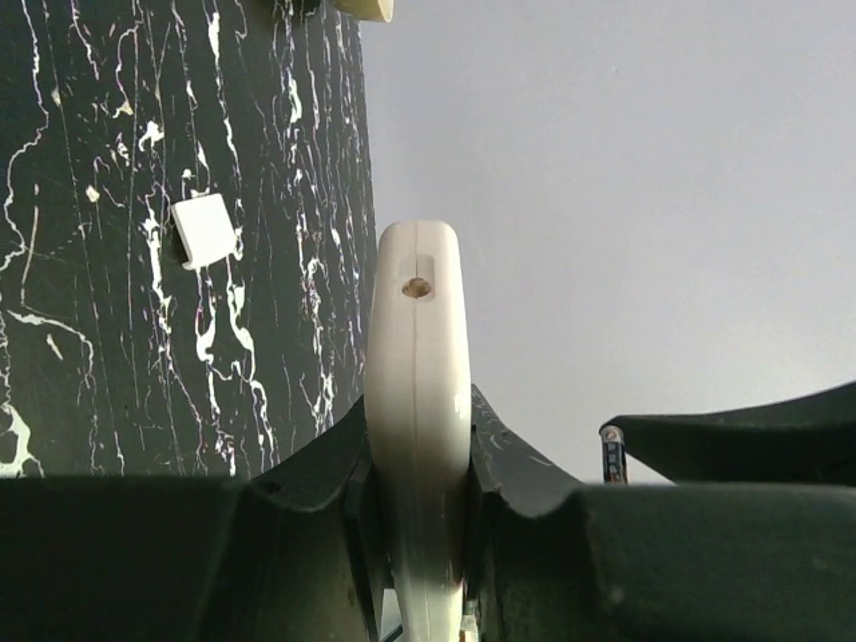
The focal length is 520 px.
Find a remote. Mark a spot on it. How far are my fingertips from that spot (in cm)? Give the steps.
Where the fingertips would meet: at (423, 393), depth: about 14.9 cm
Remote: at (419, 403), depth: about 7.9 cm
Ahead = object depth - fingertip depth = 7.9 - 14.9 = -7.0 cm
Right of the fingertips: about 0.0 cm
Down from the fingertips: about -0.8 cm
Distance = sqrt(ahead^2 + right^2 + down^2) = sqrt((-7.0)^2 + 0.0^2 + (-0.8)^2) = 7.0 cm
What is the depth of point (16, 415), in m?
0.174
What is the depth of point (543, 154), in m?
0.727
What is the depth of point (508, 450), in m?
0.094
